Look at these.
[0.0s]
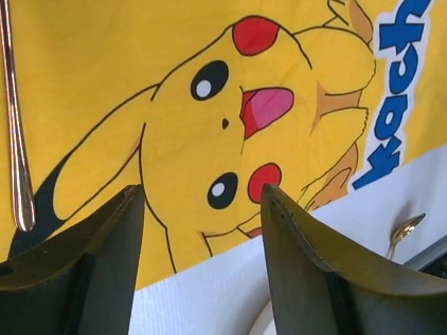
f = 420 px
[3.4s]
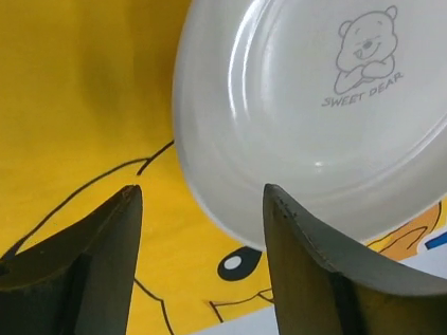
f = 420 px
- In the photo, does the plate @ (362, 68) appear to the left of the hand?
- No
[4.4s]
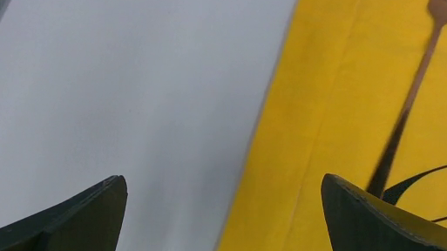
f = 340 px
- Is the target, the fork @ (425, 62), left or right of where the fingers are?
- Pretty sure it's right.
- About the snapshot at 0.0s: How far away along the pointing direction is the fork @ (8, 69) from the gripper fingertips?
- 71 mm ahead.
